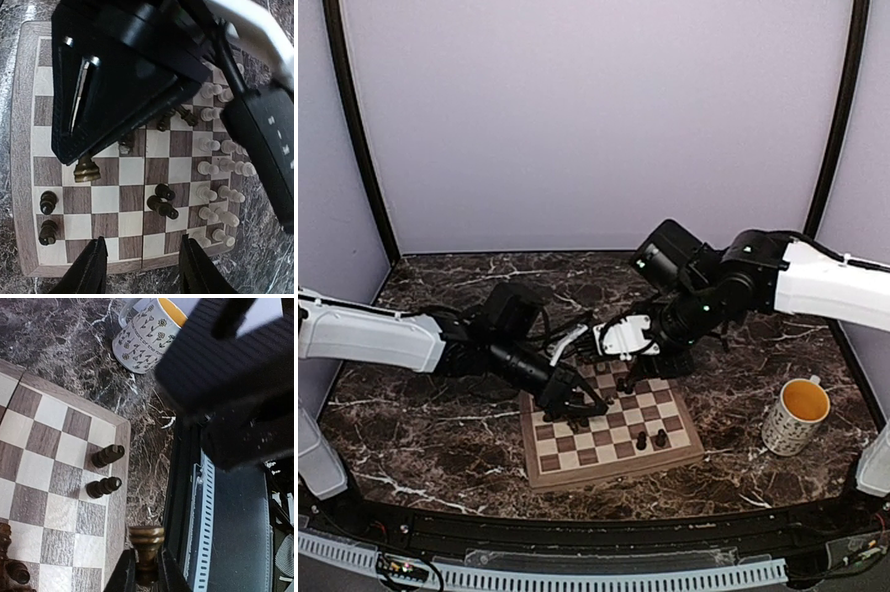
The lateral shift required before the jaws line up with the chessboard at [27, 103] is 0.12 m to the left.
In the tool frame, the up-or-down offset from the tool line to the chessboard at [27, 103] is 0.02 m up.
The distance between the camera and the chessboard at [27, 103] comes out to 0.21 m.
